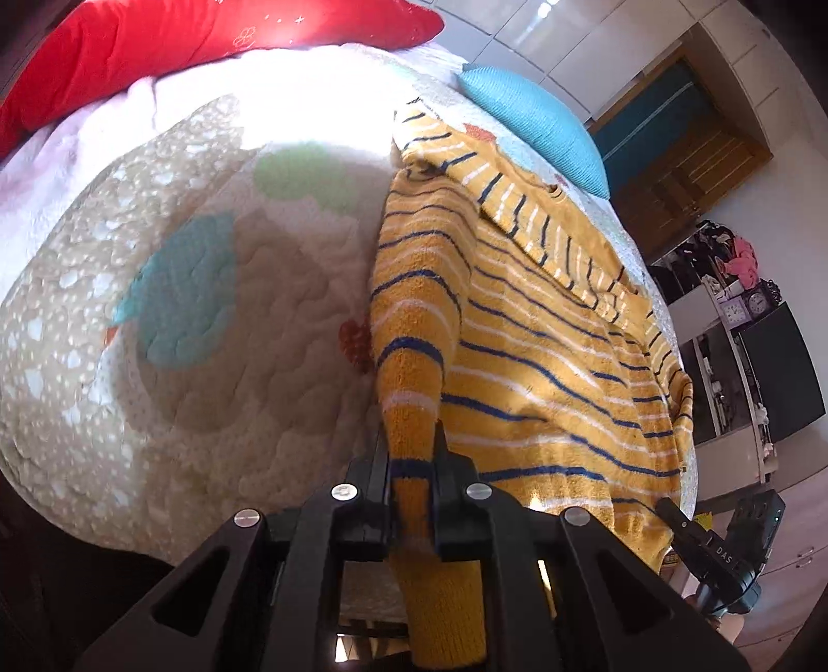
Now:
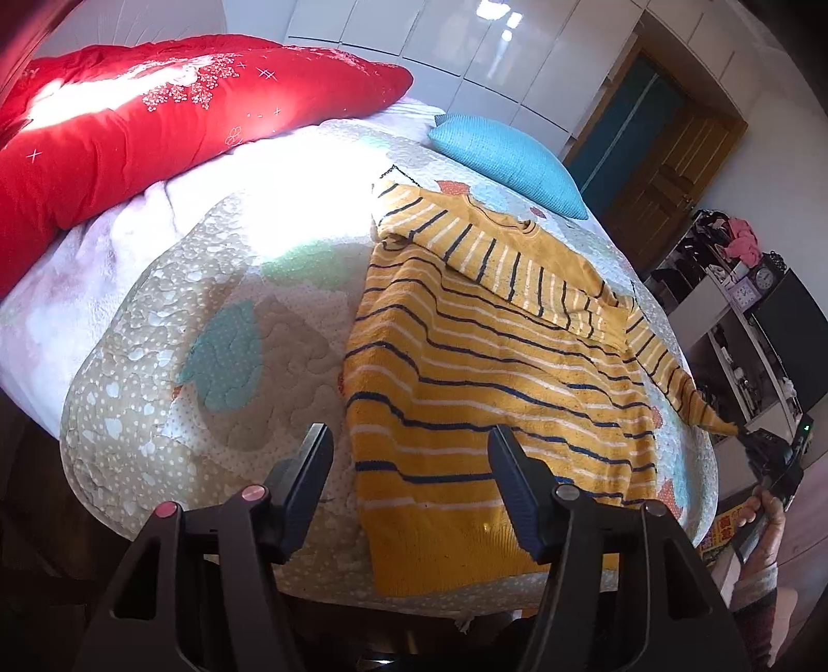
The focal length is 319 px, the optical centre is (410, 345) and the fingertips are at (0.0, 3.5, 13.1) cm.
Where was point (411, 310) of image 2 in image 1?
[456, 242]
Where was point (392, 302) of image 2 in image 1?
[434, 227]
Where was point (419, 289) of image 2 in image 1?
[459, 223]
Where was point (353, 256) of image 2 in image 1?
[368, 179]
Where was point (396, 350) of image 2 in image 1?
[446, 287]
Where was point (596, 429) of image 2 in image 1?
[616, 428]
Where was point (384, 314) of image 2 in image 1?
[426, 239]
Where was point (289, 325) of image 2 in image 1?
[277, 251]
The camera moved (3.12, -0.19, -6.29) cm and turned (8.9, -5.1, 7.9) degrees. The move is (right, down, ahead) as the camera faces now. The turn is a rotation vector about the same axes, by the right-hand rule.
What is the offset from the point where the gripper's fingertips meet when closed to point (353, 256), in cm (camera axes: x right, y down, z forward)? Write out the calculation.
Match in image 1: (368, 179)
Lens distortion: too large to triangulate
Depth ≈ 32.1 cm
Right of the camera ≈ -6.0 cm
Down from the camera ≈ -9.4 cm
From the fingertips = (right, down, depth) - fingertips = (-6.0, -9.4, 32.1) - (0.0, 3.5, 13.1) = (-6.0, -12.9, 19.0) cm
If I closed now, would that point be between the fingertips? no
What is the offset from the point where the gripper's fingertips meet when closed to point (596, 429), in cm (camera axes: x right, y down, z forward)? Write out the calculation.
Match in image 1: (616, 428)
Lens distortion: too large to triangulate
Depth ≈ 27.1 cm
Right of the camera ≈ 18.5 cm
Down from the camera ≈ 8.4 cm
From the fingertips = (right, down, depth) - fingertips = (18.5, 8.4, 27.1) - (0.0, 3.5, 13.1) = (18.5, 4.9, 14.0) cm
If I closed now, would that point be between the fingertips? no
